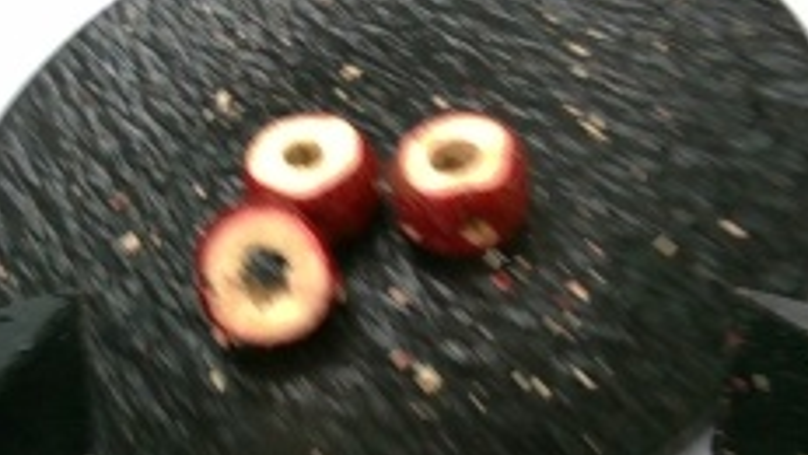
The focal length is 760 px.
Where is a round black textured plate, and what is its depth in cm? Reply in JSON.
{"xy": [501, 383], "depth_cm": 14.5}
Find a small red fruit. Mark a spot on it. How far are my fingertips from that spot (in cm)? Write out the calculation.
Where the fingertips would meet: at (393, 317), depth ≈ 11.2 cm
Small red fruit: at (456, 180), depth ≈ 15.7 cm
Forward = object depth - fingertip depth = 15.7 - 11.2 = 4.5 cm
Right of the fingertips ≈ 1.7 cm
Down from the fingertips ≈ -2.5 cm
Straight-line distance = sqrt(forward^2 + right^2 + down^2) = sqrt(4.5^2 + 1.7^2 + (-2.5)^2) = 5.4 cm
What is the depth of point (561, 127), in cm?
18.1
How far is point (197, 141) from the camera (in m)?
0.21
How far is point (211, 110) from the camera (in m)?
0.22
